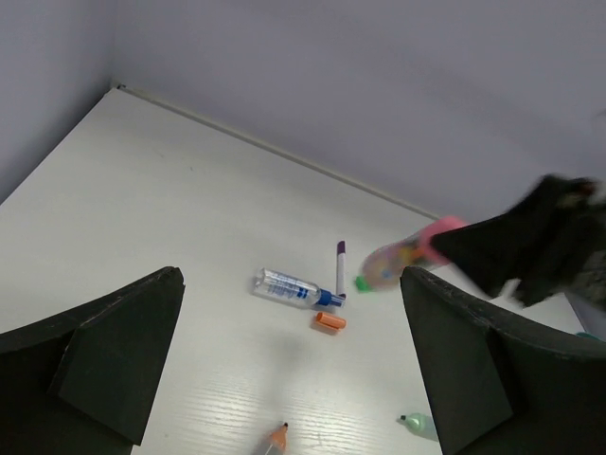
- Estimate the distance between the fingertips and the orange cap near column 325, row 319.
- roughly 37.7 centimeters
